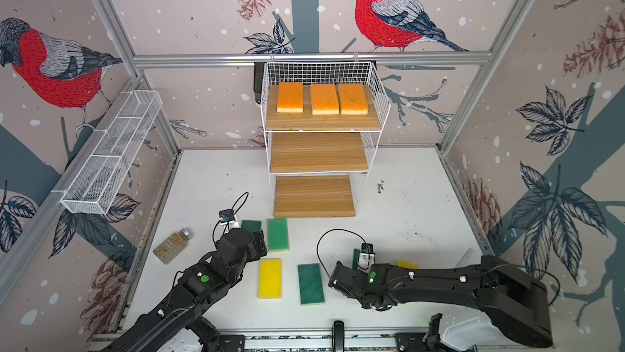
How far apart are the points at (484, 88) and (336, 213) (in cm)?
69.9
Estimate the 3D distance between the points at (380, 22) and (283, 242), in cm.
77.5
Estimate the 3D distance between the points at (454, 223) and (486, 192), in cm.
15.7
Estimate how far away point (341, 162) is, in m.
0.847
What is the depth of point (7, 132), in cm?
56.3
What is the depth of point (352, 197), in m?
1.064
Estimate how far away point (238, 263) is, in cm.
60.9
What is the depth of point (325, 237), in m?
0.724
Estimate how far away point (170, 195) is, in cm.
109.4
